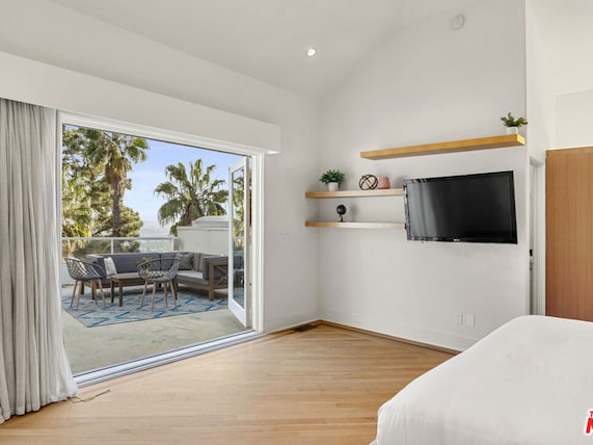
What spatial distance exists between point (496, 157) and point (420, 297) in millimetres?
1528

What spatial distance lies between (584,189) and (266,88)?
3282 mm

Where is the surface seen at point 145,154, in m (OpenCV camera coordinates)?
(-2.95, -1.33, 8.10)

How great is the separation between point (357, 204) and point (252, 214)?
46.6 inches

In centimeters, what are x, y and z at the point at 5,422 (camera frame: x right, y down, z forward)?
(-175, 120, 250)

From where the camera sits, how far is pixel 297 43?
4.02m

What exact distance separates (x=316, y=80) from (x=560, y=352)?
3.70m

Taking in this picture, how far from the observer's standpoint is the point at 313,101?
4.95m

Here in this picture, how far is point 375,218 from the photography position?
446 centimetres

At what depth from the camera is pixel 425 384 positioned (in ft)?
4.97

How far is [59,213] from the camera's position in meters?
2.94

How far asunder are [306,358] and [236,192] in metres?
2.20

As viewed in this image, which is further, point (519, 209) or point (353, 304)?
point (353, 304)

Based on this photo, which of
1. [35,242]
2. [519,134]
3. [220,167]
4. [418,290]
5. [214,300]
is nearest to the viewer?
[35,242]

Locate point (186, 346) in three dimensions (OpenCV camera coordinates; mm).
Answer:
(-1050, 1185, 3941)

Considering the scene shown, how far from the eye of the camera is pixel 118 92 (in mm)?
3044

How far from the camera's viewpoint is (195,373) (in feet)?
10.8

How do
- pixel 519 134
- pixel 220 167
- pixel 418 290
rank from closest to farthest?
pixel 519 134 → pixel 418 290 → pixel 220 167

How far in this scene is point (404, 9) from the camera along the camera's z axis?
4102mm

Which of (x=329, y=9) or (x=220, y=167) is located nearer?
(x=329, y=9)

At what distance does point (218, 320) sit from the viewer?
5.22 meters

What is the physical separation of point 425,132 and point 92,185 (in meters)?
6.26
